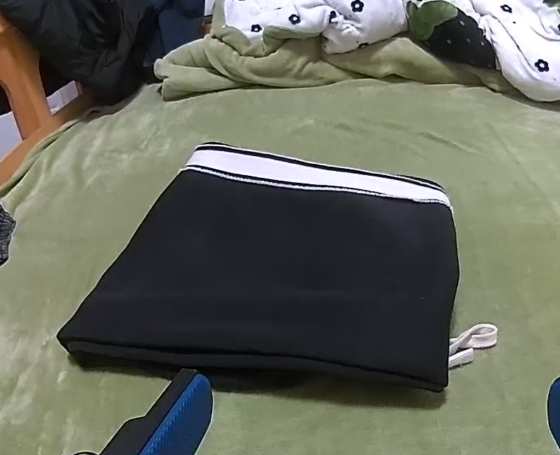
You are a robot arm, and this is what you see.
**Question:** The pants at (275, 277) is it farther from camera than the white drawstring at (475, 340)? Reply YES or NO.
**Answer:** YES

**Question:** Roughly how much farther back than the point at (312, 388) is the point at (147, 40)? A rough figure will do.
**Answer:** 757 mm, approximately.

**Question:** Who's farther from the camera here, the point at (169, 23) or the point at (175, 418)?
**Answer:** The point at (169, 23) sits farther back.

**Question:** Verify: the point at (425, 57) has smaller depth from the camera than the point at (535, 330). Reply YES or NO.
**Answer:** NO

**Question:** Please tell me the depth of the point at (484, 377) as seen from the camera. A rough figure will do.
**Answer:** The depth is 293 mm.

